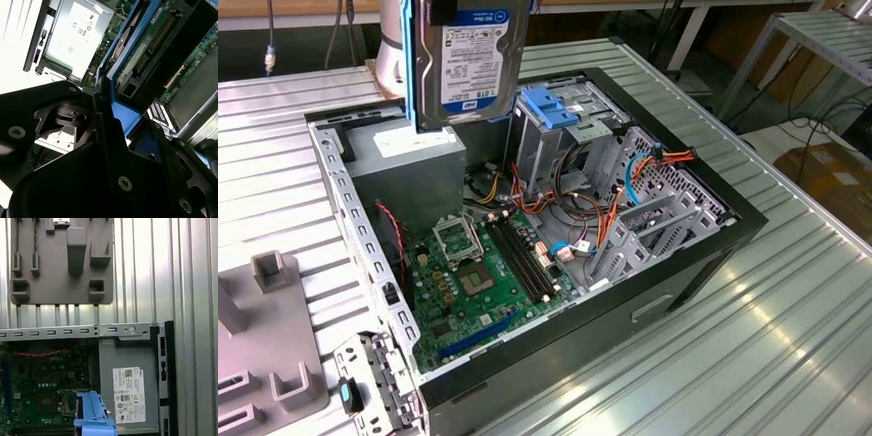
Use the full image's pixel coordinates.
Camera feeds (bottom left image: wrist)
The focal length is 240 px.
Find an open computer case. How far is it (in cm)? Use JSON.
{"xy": [48, 332], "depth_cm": 31.7}
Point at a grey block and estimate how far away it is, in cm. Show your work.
Position in the image: (62, 261)
Endpoints: (11, 256), (113, 256)
Apparent size = 113 - 11 = 102 px
Actual size ≈ 19.9 cm
Distance from the camera = focal length * actual size / apparent size = 240 * 19.9 / 102 = 46.8 cm
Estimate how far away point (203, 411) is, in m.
0.496
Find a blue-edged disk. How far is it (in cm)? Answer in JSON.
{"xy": [94, 428], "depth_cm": 12.9}
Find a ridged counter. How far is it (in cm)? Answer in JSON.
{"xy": [211, 297], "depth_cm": 49.6}
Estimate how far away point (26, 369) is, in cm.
47.1
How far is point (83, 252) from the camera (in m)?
0.379
